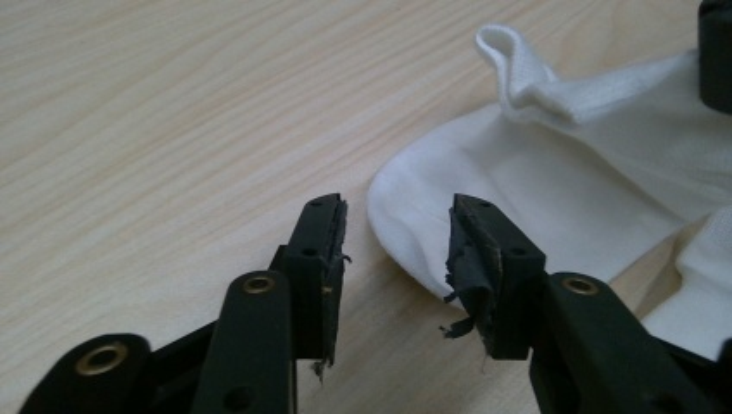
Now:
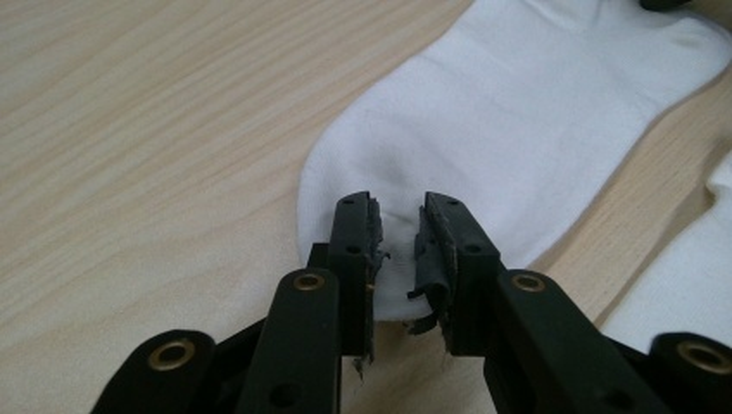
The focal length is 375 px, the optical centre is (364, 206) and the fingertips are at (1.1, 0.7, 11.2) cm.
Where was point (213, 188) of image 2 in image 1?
[204, 249]
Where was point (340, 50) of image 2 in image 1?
[334, 113]
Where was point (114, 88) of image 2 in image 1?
[114, 142]
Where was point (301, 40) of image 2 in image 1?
[296, 101]
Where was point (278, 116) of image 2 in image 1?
[271, 178]
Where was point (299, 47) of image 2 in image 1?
[294, 108]
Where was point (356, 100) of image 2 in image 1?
[350, 166]
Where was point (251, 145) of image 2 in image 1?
[243, 207]
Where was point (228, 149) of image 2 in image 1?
[221, 209]
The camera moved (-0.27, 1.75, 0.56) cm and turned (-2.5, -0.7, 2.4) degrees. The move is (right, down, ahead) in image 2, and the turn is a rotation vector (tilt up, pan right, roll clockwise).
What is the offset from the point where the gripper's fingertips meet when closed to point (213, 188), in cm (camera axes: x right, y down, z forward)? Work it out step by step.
Match in image 1: (204, 249)
Lens distortion: small
Without the rotation = (204, 249) rotated by (2.5, 0.7, -2.4) degrees = (212, 239)
Shift in y = 239 - 188 = 51 px
Pixels from centre = 239 - 206 = 33 px
Depth = (focal length · move down - pixels from centre · move ahead) / shift = (375 · 1.75 - 33 · 0.56) / 51 = (656.25 - 18.48) / 51 = 637.77 / 51 = 12.5 cm
Right of the camera = (x - centre x) · depth / focal length = (213 - 364) · 12.5 / 375 = -5.0 cm
Down from the camera = (y - centre y) · depth / focal length = (188 - 206) · 12.5 / 375 = -0.6 cm
Offset = (right, down, depth) - fingertips = (-5.0, -0.6, 12.5) - (1.1, 0.7, 11.2) = (-6.1, -1.3, 1.3) cm
Would closing now pinch that exact spot? no
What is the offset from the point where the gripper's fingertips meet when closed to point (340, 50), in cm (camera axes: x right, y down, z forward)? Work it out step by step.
Match in image 1: (334, 113)
Lens distortion: small
Without the rotation = (334, 113) rotated by (2.5, 0.7, -2.4) degrees = (334, 97)
Shift in y = 97 - 50 = 47 px
Pixels from centre = 97 - 206 = -109 px
Depth = (focal length · move down - pixels from centre · move ahead) / shift = (375 · 1.75 - (-109) · 0.56) / 47 = (656.25 - (-61.04)) / 47 = 717.29 / 47 = 15.3 cm
Right of the camera = (x - centre x) · depth / focal length = (340 - 364) · 15.3 / 375 = -1.0 cm
Down from the camera = (y - centre y) · depth / focal length = (50 - 206) · 15.3 / 375 = -6.4 cm
Offset = (right, down, depth) - fingertips = (-1.0, -6.4, 15.3) - (1.1, 0.7, 11.2) = (-2.1, -7.1, 4.1) cm
Would closing now pinch that exact spot? no
